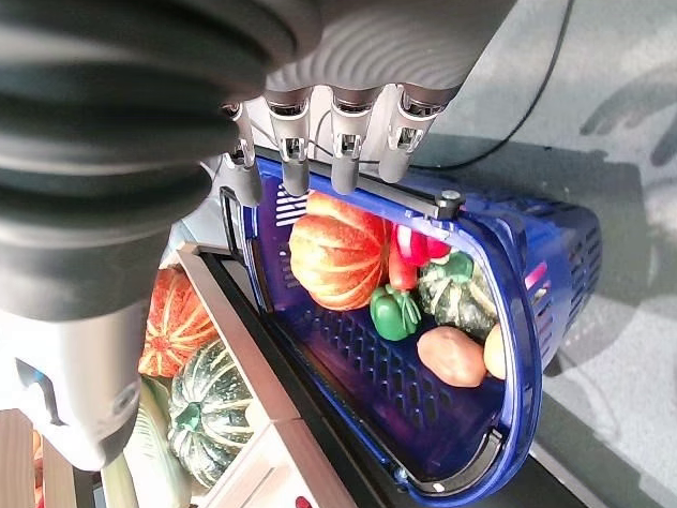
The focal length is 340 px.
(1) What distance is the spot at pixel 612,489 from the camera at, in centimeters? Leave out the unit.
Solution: 55.2
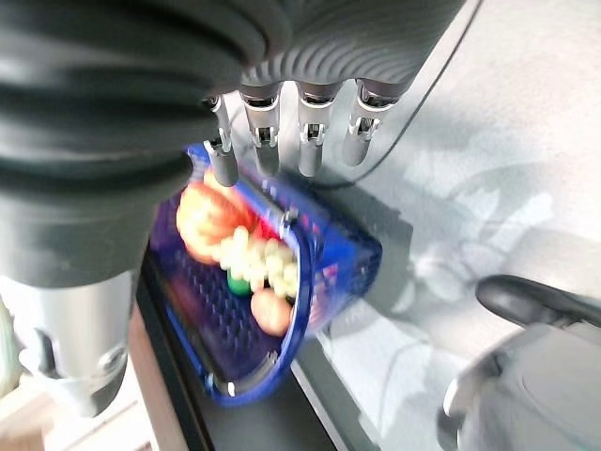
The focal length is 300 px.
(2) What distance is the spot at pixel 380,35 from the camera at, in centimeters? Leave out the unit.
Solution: 7.4
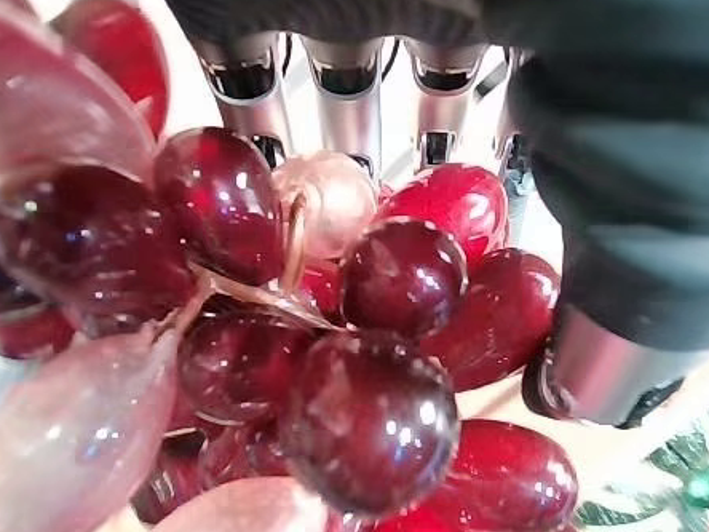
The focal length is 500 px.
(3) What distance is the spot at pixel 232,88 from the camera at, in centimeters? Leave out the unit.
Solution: 11.3
